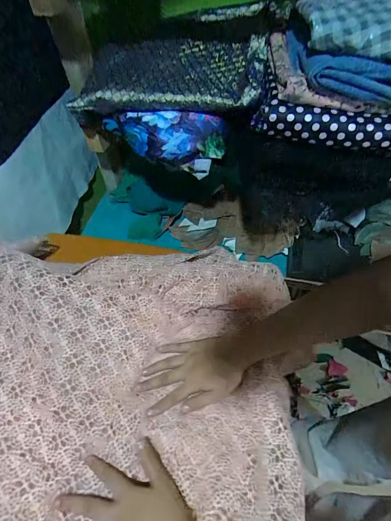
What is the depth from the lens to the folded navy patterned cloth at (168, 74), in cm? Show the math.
Opposite edges: (69, 102), (260, 92)
True size across the view: about 34.5 cm
Size in the image = sqrt((260 - 69)^2 + (102 - 92)^2) = 191 px
Focal length: about 310 px
Distance from the camera = focal length * true size / size in the image = 310 * 34.5 / 191 = 56.0 cm
